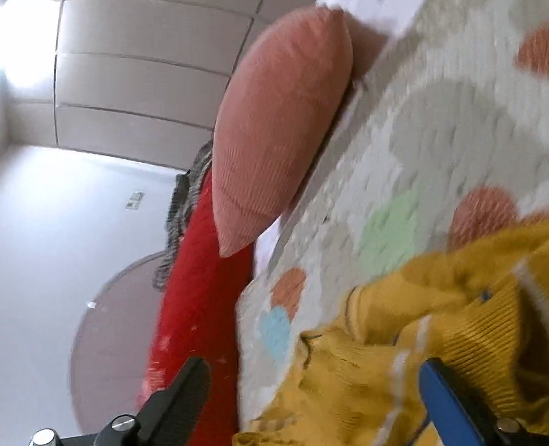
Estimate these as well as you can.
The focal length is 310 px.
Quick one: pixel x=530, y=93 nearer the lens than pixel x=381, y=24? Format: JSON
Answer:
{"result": true}
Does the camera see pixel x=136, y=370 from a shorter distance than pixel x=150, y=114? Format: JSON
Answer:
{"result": true}
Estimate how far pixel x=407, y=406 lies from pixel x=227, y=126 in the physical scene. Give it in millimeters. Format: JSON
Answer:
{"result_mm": 406}
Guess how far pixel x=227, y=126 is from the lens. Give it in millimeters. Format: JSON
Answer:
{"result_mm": 430}
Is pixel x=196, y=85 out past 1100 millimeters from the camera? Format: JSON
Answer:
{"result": true}
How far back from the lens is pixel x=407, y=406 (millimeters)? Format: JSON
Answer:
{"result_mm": 125}
